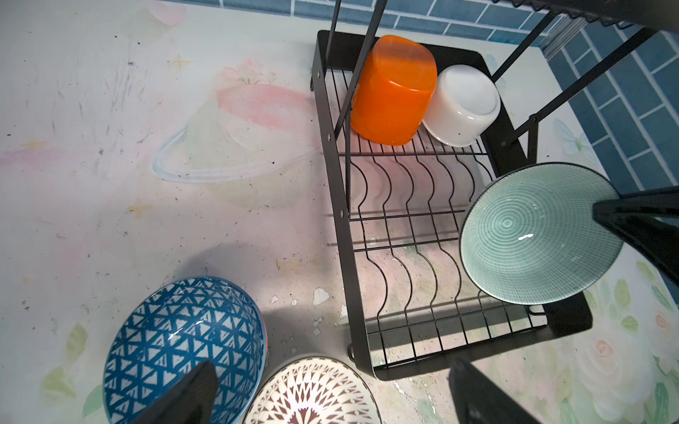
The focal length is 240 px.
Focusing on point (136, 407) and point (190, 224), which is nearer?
point (136, 407)

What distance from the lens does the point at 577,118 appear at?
0.523 m

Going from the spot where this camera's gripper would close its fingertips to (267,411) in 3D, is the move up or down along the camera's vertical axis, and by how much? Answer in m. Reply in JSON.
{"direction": "down", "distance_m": 0.106}

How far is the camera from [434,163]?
0.377 meters

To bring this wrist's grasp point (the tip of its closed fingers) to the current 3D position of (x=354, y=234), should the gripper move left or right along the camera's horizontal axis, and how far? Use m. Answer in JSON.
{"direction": "right", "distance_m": 0.030}

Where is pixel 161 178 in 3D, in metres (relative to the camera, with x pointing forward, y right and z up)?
(0.289, -0.207, 0.055)

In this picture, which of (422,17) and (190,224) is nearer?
(190,224)

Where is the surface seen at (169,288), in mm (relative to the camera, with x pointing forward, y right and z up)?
(203, -138, -49)

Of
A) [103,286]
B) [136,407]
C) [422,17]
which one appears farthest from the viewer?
[422,17]

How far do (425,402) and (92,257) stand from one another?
396 mm

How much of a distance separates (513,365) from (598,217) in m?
0.221

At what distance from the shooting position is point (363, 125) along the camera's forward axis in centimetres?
32.5

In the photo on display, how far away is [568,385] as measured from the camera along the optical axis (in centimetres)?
32.5

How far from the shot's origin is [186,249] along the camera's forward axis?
0.891ft

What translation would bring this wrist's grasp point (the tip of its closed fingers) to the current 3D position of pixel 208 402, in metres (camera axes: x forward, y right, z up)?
(-0.010, -0.044, -0.009)

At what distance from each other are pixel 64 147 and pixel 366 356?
0.402m

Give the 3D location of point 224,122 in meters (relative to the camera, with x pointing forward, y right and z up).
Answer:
(0.330, -0.150, 0.135)

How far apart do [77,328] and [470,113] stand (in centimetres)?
49.7

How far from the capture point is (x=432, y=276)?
0.321 meters

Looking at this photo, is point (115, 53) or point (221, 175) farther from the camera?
point (115, 53)

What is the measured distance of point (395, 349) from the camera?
28.4 cm

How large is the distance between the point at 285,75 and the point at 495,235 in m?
0.360

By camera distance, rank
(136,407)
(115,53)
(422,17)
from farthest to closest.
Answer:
(422,17)
(115,53)
(136,407)

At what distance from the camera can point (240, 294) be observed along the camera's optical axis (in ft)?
0.669

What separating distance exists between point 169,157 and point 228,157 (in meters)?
0.069

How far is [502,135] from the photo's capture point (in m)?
0.352

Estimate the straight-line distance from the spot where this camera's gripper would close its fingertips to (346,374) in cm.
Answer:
13.3
